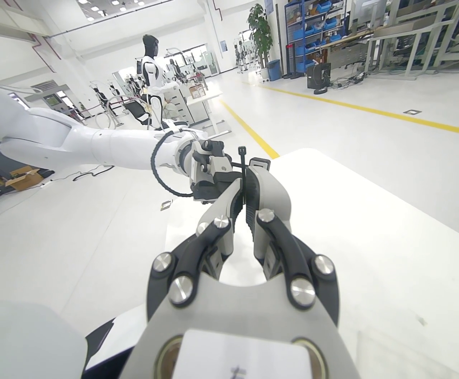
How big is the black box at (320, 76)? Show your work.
Physical size ≈ 43.7 cm
Edges: (307, 76), (330, 76)
Size in the image = 330 - 307 = 23 px
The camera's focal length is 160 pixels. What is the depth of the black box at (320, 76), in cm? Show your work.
Distance from the camera = focal length · physical size / size in the image = 160 · 43.7 / 23 = 304.0 cm
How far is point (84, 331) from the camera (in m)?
0.993
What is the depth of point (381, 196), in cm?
40.8
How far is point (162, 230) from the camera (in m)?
1.506
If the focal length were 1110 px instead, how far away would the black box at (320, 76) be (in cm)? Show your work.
Distance from the camera = focal length · physical size / size in the image = 1110 · 43.7 / 23 = 2109.0 cm
